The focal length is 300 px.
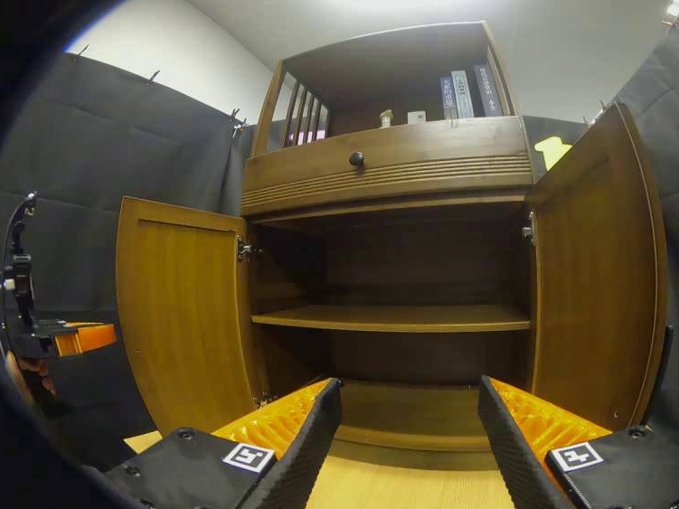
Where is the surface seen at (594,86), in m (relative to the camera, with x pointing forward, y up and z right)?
(0.928, 1.184, 1.384)

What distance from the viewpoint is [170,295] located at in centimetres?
40.5

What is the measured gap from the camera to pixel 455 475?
394 mm

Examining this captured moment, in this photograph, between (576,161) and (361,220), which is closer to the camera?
(576,161)

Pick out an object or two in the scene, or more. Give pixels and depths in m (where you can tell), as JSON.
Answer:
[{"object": "brown shoe cabinet", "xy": [391, 160], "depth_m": 0.464}, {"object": "floor", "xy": [409, 508]}]

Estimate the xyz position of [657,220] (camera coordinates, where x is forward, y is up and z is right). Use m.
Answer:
(0.094, 0.027, 0.186)

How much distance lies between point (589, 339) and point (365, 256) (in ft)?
2.150

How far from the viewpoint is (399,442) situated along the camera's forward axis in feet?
1.468

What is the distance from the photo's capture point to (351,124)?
0.932 m

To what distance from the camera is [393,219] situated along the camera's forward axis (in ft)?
1.852

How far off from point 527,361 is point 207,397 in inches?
22.60

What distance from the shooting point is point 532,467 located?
1.90 inches

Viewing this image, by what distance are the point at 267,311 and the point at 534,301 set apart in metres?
0.519

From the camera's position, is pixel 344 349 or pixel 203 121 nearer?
pixel 344 349

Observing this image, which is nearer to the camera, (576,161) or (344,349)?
(576,161)

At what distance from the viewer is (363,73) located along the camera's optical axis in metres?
0.748

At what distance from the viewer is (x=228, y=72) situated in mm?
1480

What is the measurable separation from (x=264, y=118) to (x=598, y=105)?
67.72 inches
